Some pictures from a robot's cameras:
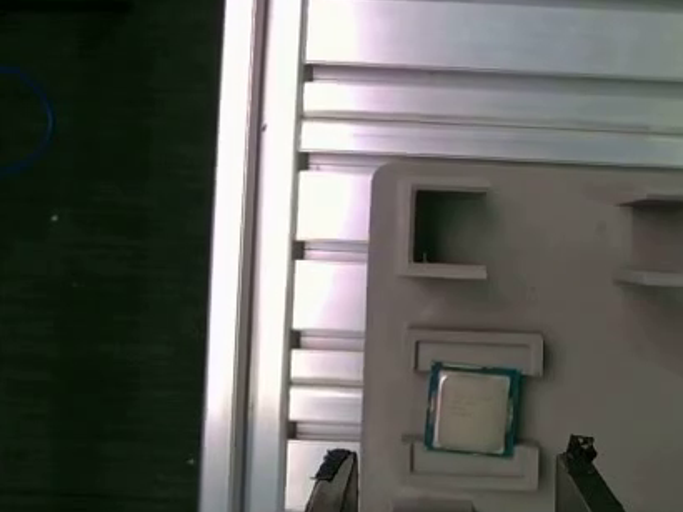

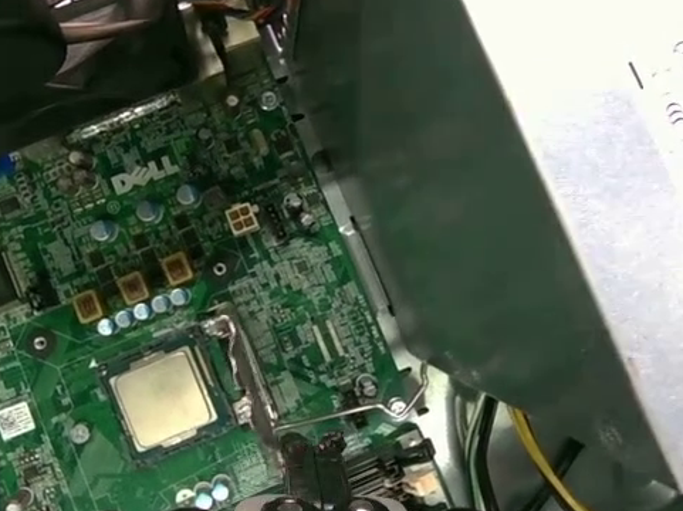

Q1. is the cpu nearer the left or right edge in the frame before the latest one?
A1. right

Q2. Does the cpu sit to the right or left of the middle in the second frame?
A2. left

